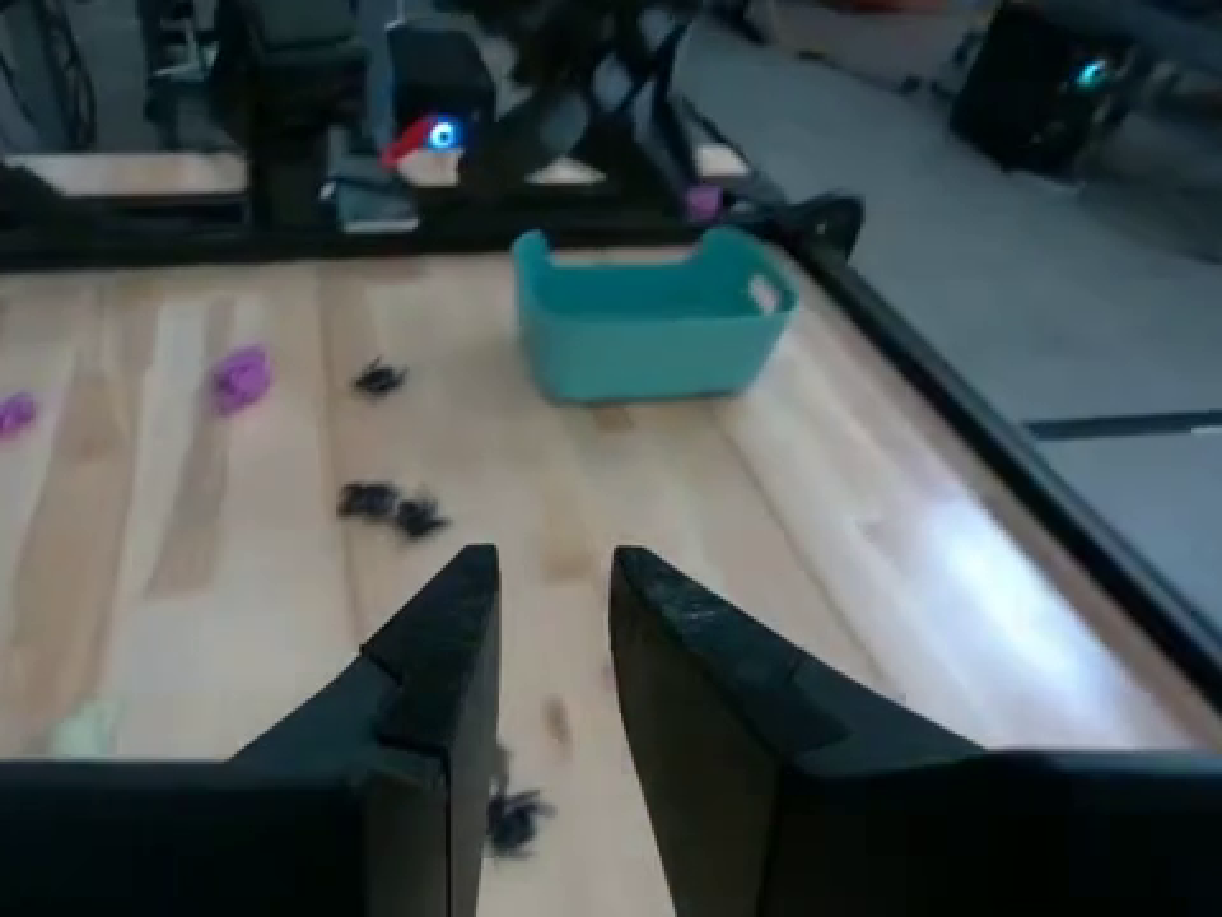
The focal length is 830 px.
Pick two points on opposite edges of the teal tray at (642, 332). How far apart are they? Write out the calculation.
Actual size: about 15.6 cm
Edges: (519, 318), (789, 311)
Size in the image = sqrt((789 - 519)^2 + (318 - 311)^2) = 270 px
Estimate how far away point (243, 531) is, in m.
0.381
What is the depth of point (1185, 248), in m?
2.689
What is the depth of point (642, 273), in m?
0.523
